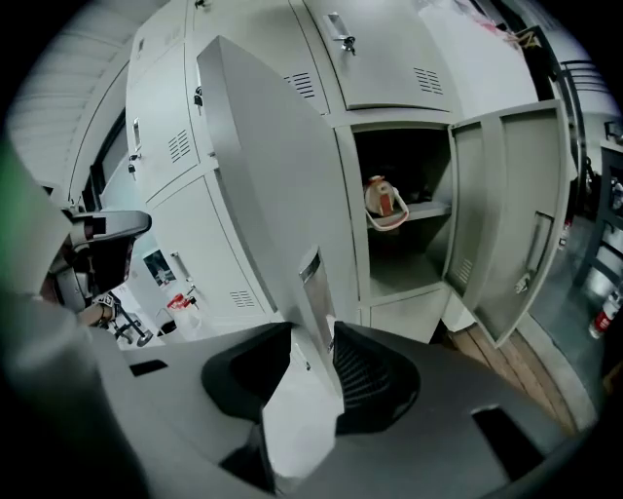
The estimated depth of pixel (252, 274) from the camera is 0.369 meters.
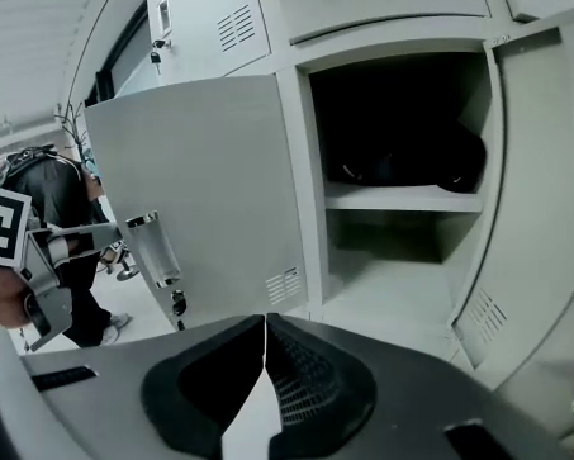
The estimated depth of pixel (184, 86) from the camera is 0.173 meters.
